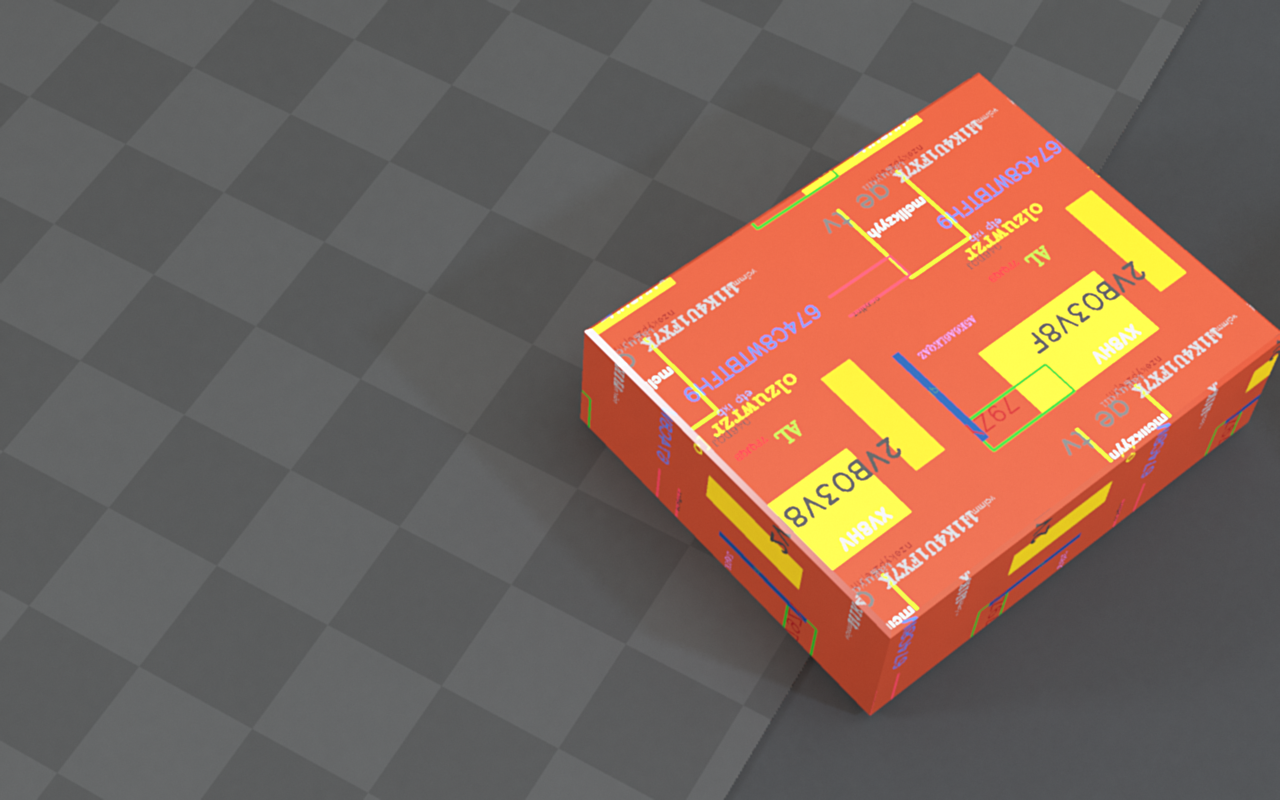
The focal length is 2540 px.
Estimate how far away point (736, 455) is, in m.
0.396
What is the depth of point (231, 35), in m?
0.475
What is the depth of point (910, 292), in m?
0.415
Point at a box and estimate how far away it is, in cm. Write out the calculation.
Location: (923, 385)
Edge pixels: (702, 543), (1134, 207)
Apparent size = sqrt((1134 - 702)^2 + (543 - 207)^2) = 547 px
Real size ≈ 9.3 cm
Depth = focal length * real size / apparent size = 2540 * 9.3 / 547 = 43.2 cm
